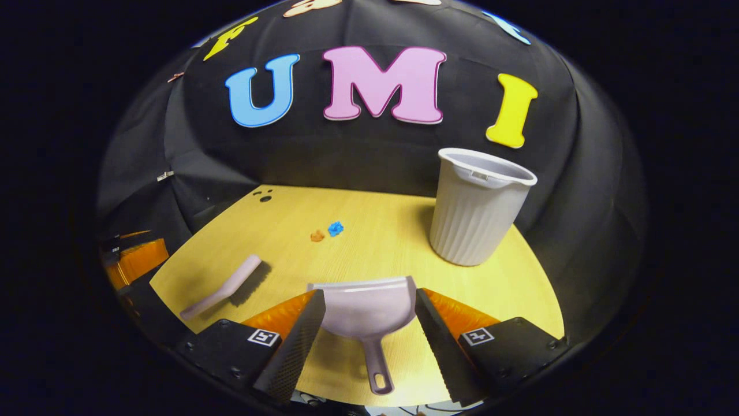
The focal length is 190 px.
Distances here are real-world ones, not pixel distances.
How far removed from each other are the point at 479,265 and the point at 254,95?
965 mm

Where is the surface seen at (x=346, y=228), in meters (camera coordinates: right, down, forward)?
(-0.068, 0.050, 0.507)

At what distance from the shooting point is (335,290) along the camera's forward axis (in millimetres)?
318

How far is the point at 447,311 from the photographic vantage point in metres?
0.099

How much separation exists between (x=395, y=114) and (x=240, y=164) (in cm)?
75.1

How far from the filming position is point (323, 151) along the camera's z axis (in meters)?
0.637

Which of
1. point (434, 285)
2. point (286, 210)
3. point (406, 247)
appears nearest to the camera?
point (434, 285)

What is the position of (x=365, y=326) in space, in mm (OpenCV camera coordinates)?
(-9, 216, 254)

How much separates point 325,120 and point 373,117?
166 mm

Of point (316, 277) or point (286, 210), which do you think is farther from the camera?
point (286, 210)

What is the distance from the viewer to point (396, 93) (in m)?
0.452

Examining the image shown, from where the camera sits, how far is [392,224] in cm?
52.5

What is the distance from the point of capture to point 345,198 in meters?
0.676

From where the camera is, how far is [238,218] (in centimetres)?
54.4

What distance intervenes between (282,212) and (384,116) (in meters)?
0.496

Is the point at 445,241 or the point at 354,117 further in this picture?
the point at 354,117

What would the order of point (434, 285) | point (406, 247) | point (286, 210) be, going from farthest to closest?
point (286, 210) > point (406, 247) > point (434, 285)

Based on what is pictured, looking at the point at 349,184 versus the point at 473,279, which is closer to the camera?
the point at 473,279

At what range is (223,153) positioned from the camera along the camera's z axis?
67.6 centimetres

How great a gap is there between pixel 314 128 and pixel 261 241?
1.514ft

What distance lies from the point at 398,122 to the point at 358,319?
0.600 meters

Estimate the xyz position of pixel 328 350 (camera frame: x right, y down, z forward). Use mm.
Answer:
(-66, 248, 209)

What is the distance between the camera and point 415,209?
23.80 inches
